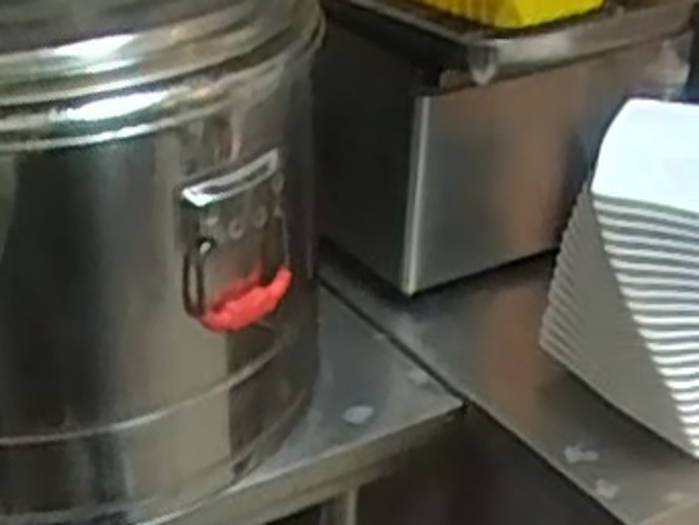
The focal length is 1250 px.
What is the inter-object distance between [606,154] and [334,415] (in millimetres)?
331

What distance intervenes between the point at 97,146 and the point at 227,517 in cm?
34.7

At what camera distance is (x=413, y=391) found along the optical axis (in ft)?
3.693

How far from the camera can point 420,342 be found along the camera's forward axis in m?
1.176

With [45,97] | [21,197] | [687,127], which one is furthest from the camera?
[687,127]

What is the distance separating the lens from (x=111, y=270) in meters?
0.947

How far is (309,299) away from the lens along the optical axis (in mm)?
1228

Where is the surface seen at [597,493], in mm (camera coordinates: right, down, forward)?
(195, 182, 1005)

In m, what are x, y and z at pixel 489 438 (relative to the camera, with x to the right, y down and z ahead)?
(0.124, 0.156, 1.128)

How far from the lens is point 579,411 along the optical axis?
107.9 cm

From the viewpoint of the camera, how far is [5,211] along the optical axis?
0.907 meters

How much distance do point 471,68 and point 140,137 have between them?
0.387 metres

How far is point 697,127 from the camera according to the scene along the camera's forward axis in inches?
44.21

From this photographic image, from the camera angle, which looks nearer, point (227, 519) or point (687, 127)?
point (227, 519)

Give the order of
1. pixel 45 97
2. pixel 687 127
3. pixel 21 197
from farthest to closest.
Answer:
pixel 687 127
pixel 21 197
pixel 45 97

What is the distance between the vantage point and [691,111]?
1.120m

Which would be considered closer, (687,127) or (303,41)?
(303,41)

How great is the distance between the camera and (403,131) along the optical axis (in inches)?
51.01

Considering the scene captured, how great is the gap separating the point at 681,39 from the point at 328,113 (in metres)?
0.360

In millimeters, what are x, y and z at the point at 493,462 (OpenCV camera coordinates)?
(131, 183, 1157)

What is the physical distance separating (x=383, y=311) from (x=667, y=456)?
1.021ft

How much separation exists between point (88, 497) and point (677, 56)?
746mm

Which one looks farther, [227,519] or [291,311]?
[291,311]
